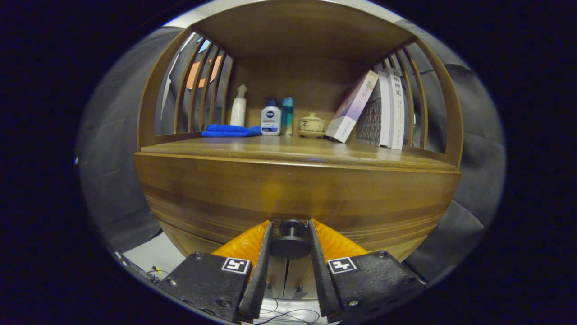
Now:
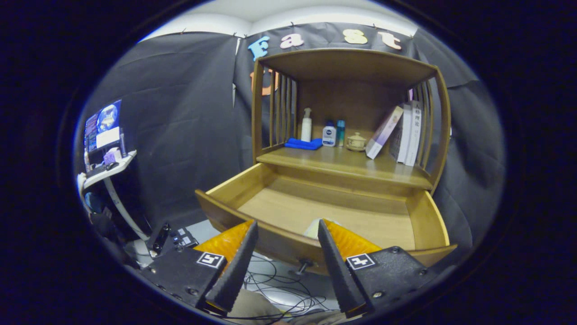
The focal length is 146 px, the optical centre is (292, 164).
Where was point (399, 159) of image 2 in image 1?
[381, 140]
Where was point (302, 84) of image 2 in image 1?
[239, 61]
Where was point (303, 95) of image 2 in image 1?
[238, 73]
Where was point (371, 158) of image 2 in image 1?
[341, 140]
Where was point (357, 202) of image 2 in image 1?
hidden
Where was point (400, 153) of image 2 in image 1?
[381, 132]
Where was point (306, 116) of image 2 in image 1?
[239, 96]
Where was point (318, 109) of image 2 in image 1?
[256, 88]
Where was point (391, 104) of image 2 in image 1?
[354, 79]
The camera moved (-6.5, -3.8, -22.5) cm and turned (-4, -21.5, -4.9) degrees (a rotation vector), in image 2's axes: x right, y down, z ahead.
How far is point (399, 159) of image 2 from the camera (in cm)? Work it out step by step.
In image 1: (381, 140)
Lens distortion: too large to triangulate
Depth ≈ 42.2 cm
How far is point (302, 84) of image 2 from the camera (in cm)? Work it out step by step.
In image 1: (239, 61)
Lens distortion: too large to triangulate
Depth ≈ 63.2 cm
